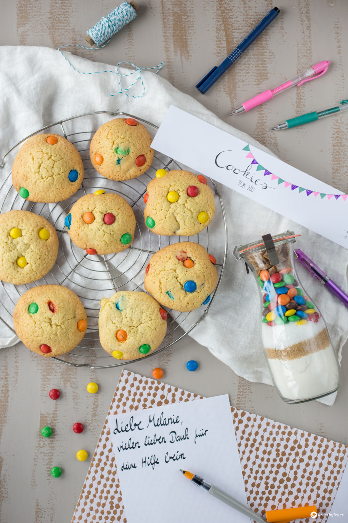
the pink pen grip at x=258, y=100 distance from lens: 601 millimeters
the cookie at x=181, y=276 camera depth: 543 millimeters
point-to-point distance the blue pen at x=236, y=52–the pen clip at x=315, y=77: 107 millimeters
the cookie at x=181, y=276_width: 85 millimeters
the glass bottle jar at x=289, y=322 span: 190 millimeters
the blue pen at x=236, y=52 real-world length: 143 millimeters
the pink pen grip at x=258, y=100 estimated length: 40 millimeters
